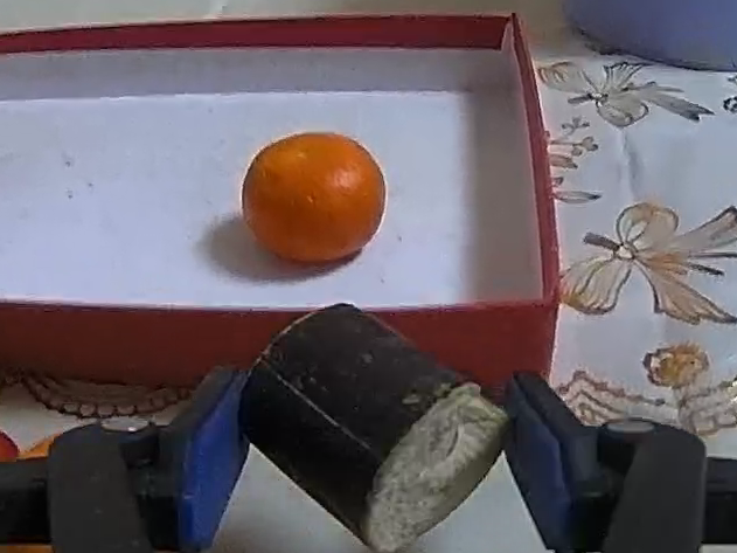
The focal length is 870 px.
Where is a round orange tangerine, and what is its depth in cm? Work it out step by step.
Location: (315, 196)
Edge pixels: (241, 200), (387, 200)
Apparent span = 387 - 241 = 146 px
Real span ≈ 4.4 cm
Depth = focal length · real span / apparent span = 870 · 4.4 / 146 = 26.2 cm
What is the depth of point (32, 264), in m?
0.28
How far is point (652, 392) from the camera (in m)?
0.21
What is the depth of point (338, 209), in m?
0.26
